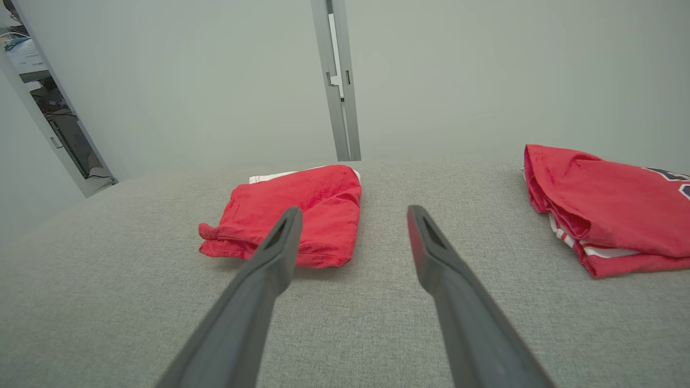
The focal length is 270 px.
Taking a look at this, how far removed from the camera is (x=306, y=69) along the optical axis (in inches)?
28.80

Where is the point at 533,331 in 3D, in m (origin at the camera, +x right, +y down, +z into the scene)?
(0.142, 0.104, 0.194)

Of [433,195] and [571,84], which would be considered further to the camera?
[571,84]

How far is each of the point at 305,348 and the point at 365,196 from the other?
0.696 feet

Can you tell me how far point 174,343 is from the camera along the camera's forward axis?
228 mm

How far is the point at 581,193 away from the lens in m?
0.286

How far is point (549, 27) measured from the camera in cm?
57.6

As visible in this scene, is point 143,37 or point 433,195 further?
point 143,37

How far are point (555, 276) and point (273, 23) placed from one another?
30.96 inches

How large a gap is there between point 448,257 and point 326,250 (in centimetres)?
17.3

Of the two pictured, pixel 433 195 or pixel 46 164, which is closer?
pixel 433 195

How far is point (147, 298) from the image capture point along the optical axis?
0.271 meters

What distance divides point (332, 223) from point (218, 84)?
74.0cm

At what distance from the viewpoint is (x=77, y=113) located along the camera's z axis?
969 mm

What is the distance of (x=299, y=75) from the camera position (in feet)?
2.439

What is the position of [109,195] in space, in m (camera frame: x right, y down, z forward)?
(-0.491, 0.006, 0.542)

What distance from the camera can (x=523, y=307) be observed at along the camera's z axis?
0.686ft
